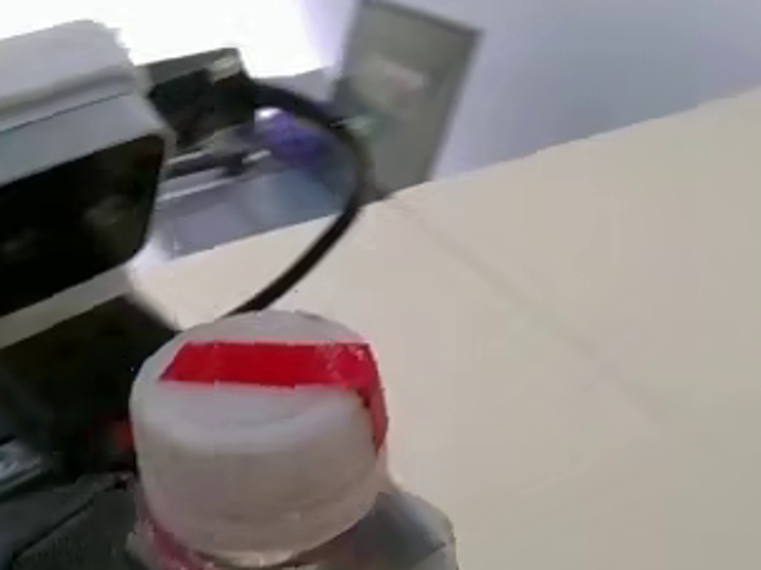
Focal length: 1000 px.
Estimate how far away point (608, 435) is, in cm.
44.4
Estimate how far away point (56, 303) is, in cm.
19.4
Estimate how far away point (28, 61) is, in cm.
16.4
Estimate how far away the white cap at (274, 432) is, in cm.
14.8
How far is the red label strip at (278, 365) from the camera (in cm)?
16.2
